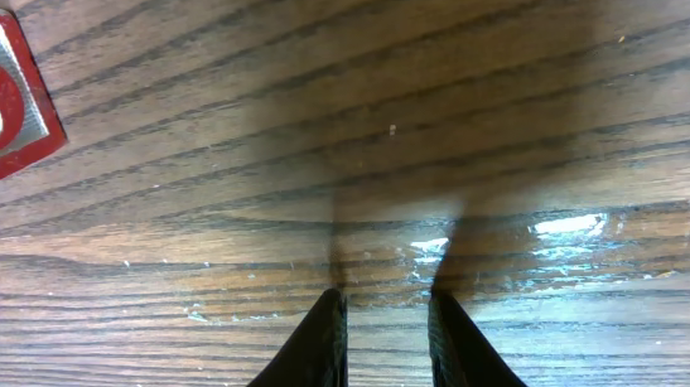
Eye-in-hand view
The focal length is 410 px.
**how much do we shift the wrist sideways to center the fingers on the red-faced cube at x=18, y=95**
Left: 7.7 centimeters.

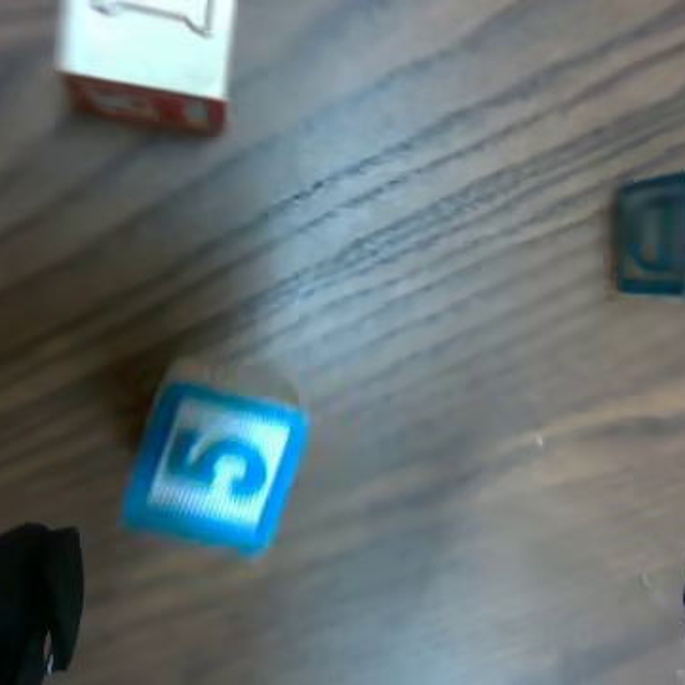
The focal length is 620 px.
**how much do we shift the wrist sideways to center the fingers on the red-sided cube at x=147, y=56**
Left: 3.7 centimeters.

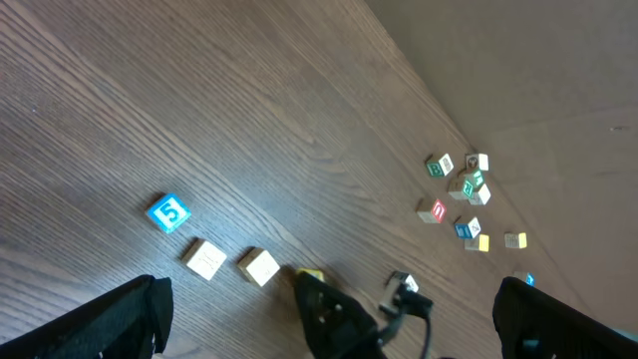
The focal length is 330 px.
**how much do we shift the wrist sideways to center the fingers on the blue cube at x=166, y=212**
Left: 14.8 centimeters.

